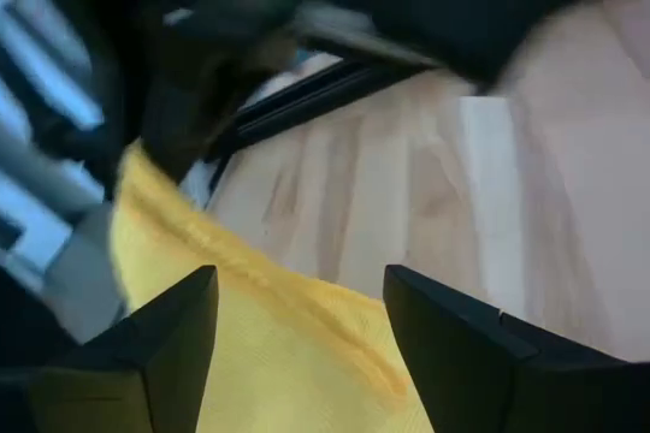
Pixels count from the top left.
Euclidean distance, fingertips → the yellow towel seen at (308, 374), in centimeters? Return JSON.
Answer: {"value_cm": 5}
